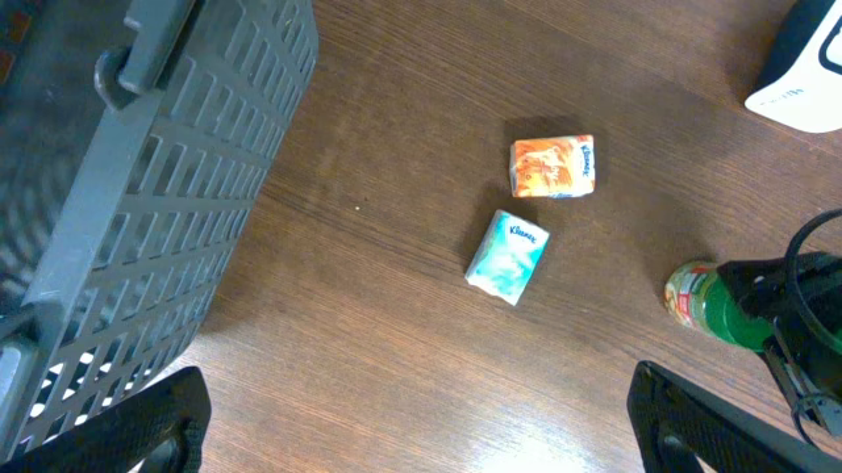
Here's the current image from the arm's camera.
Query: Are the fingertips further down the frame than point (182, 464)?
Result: No.
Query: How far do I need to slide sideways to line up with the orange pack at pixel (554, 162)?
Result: Maybe 12.2 cm to the right.
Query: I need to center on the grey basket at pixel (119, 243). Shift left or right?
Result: Left, as far as I can tell.
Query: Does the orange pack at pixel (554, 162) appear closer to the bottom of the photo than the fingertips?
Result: No.
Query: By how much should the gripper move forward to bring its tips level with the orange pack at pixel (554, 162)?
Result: 31.6 cm forward.
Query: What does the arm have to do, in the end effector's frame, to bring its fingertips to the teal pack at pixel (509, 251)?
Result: It's 8.0 cm to the right, 11.2 cm down and 27.6 cm forward.
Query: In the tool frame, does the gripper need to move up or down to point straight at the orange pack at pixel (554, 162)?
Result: The gripper should go down.
